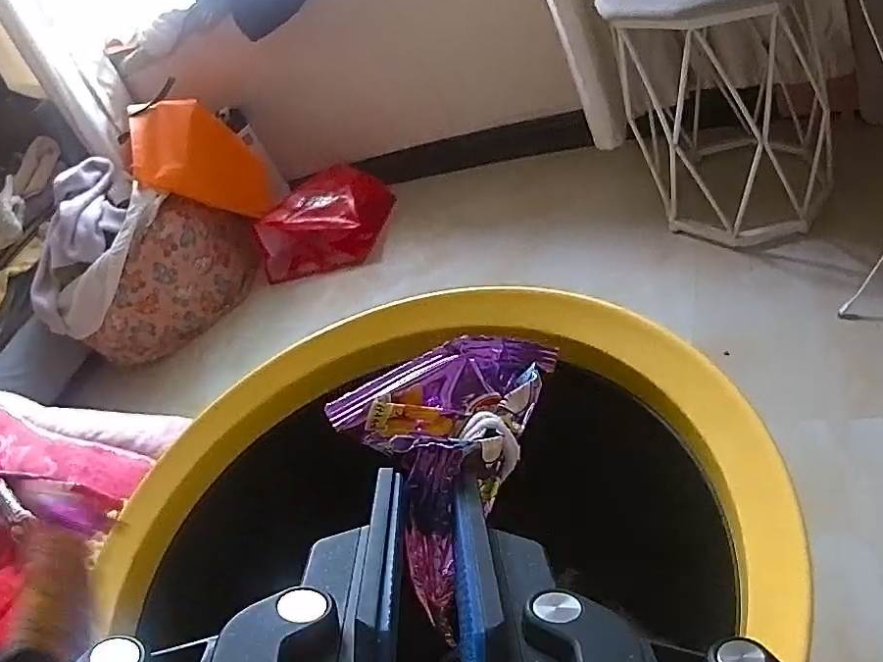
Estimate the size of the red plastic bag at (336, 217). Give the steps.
True size ~ 36.0 cm
Edges: (256, 238), (394, 202)
Apparent size = sqrt((394 - 256)**2 + (238 - 202)**2) = 143 px
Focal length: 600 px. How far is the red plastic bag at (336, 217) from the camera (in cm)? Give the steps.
Depth = focal length * true size / apparent size = 600 * 36.0 / 143 = 151.0 cm
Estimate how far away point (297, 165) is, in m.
1.631
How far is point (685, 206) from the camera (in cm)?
97.7
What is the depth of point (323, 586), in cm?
8.7
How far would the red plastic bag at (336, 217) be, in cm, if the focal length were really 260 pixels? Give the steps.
Depth = focal length * true size / apparent size = 260 * 36.0 / 143 = 65.5 cm
